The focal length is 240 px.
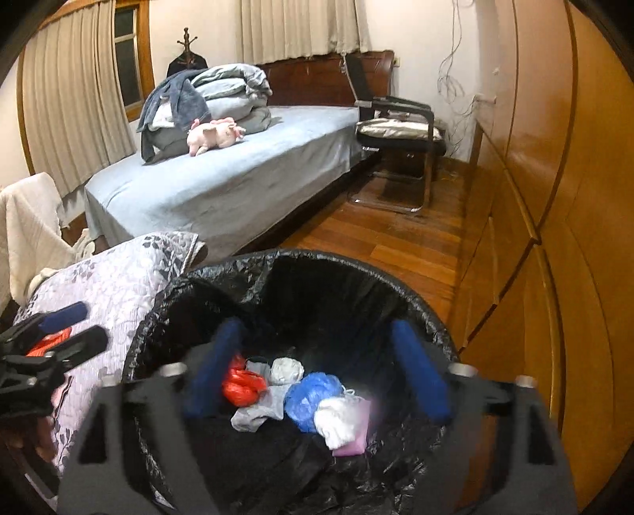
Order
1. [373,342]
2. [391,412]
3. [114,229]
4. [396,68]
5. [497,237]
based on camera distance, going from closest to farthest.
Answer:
1. [391,412]
2. [373,342]
3. [497,237]
4. [114,229]
5. [396,68]

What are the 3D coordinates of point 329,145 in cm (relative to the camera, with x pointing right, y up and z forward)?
(6.4, 63.6, 124.3)

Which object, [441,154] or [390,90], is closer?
[441,154]

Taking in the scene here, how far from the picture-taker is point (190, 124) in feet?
3.42

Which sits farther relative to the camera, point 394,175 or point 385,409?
point 394,175

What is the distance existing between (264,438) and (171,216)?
25.64 inches

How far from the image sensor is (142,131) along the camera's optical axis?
40.12 inches

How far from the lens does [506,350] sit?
9.02 inches

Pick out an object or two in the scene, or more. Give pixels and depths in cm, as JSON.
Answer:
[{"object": "red bag", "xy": [242, 386], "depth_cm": 29.3}, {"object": "blue bag", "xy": [313, 398], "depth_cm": 25.7}, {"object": "patterned bedspread", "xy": [115, 285], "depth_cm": 30.4}, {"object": "trash bin", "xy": [254, 285], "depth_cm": 30.2}, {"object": "white wad", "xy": [337, 420], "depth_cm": 22.7}, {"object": "grey rag", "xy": [258, 412], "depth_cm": 28.0}]

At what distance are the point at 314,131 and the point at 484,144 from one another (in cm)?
87.5

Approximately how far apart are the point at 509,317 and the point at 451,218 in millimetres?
1208

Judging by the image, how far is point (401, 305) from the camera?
0.26m

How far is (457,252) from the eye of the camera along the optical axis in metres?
1.06

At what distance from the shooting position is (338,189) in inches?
57.87

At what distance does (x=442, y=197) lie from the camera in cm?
148.6

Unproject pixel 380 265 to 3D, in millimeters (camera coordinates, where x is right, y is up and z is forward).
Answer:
(272, -25, 1036)

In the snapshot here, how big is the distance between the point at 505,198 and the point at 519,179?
10.3 cm

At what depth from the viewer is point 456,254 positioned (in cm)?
105.6
